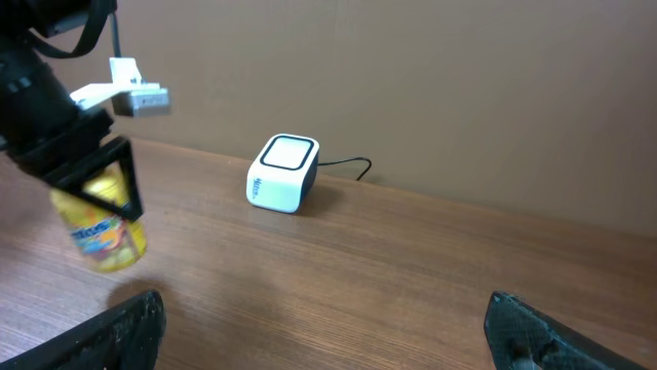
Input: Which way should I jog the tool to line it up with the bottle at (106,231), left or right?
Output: That's left.
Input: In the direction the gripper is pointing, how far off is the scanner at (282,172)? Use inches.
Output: 15.5 inches.
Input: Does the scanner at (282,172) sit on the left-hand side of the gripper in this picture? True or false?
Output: True
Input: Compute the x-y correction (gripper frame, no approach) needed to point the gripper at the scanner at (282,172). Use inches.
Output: Move the gripper 2.6 inches left and 4.8 inches down.
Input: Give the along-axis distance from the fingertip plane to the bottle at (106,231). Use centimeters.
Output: 17.7 centimeters in the pointing direction.
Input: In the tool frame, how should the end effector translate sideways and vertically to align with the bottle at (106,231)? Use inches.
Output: The sideways and vertical offset from the gripper's axis to the bottle at (106,231) is 7.7 inches left and 3.5 inches down.
